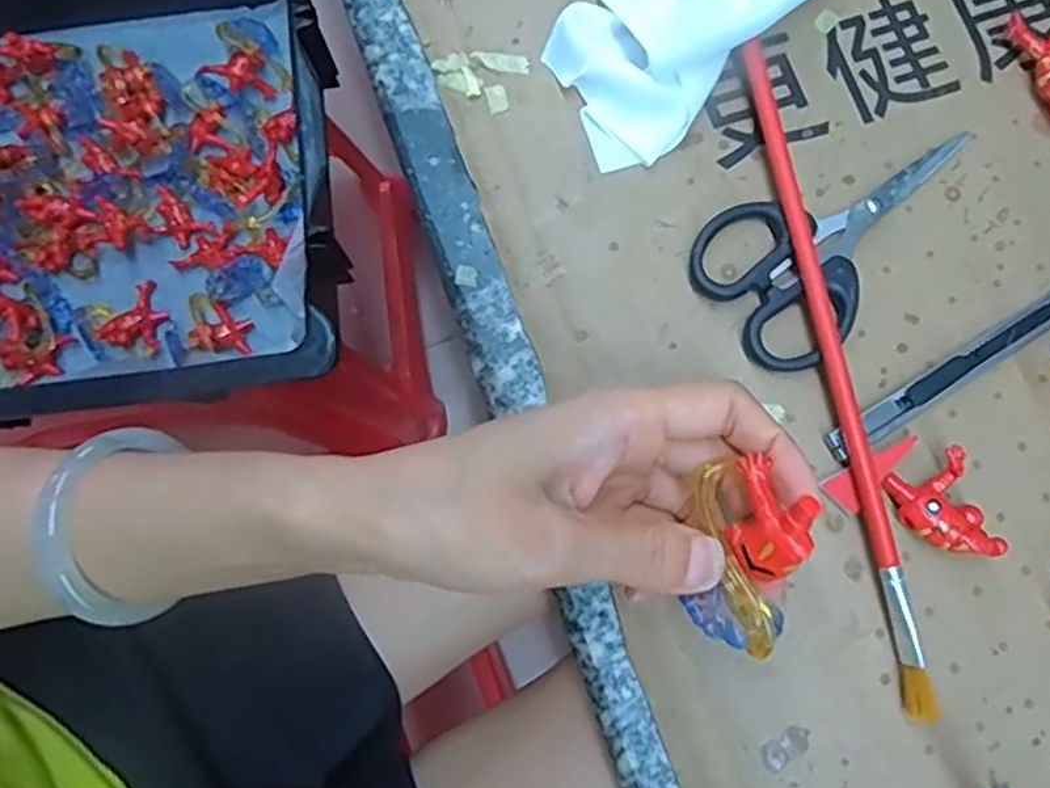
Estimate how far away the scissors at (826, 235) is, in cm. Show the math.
Opposite edges: (694, 239), (958, 155)
Real size across the line of sight ~ 10.8 cm
Size in pixels = sqrt((958 - 694)**2 + (239 - 155)**2) = 277 px
Focal length ~ 770 px
Depth = focal length * real size / size in pixels = 770 * 10.8 / 277 = 30.0 cm
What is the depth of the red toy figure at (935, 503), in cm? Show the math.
Opposite edges: (948, 447), (999, 557)
Real size across the line of sight ~ 4.3 cm
Size in pixels = sqrt((999 - 948)**2 + (557 - 447)**2) = 121 px
Depth = focal length * real size / size in pixels = 770 * 4.3 / 121 = 27.4 cm
